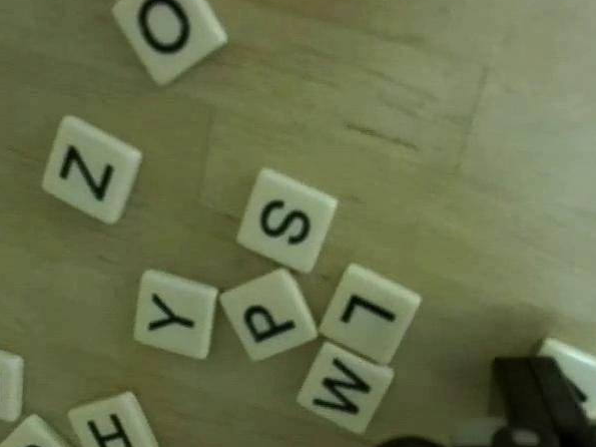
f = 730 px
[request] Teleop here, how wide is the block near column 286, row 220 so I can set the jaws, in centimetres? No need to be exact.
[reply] Roughly 2 cm.
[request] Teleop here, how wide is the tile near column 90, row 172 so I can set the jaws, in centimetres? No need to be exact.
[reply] Roughly 2 cm.
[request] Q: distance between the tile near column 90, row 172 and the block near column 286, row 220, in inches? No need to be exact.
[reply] Around 2 in, point to point.
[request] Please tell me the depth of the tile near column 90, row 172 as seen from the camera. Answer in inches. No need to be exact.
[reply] The tile near column 90, row 172 sits about 7 in away.
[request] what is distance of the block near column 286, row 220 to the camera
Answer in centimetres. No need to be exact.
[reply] Its depth is about 17 cm.
